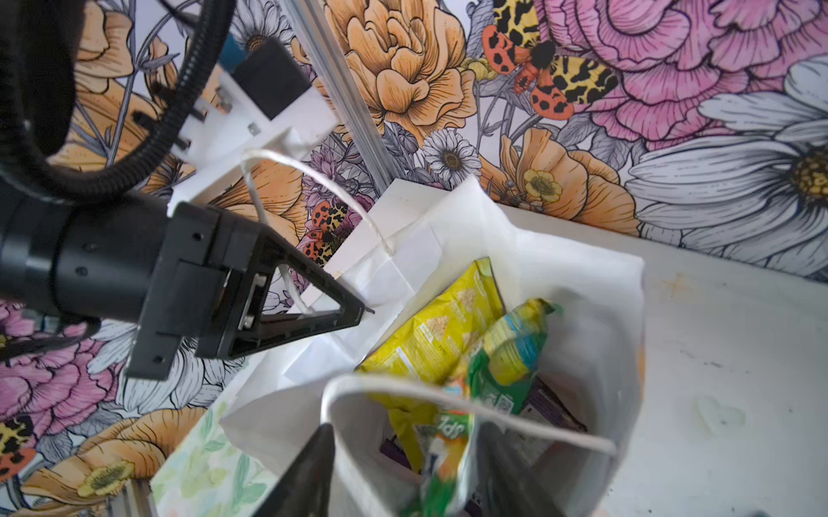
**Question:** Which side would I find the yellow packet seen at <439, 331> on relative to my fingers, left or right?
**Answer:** right

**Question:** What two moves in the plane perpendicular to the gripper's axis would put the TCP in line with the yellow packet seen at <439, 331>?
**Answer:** 0.9 in right; 1.7 in down

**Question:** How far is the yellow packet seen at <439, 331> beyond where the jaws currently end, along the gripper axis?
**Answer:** 4.2 in

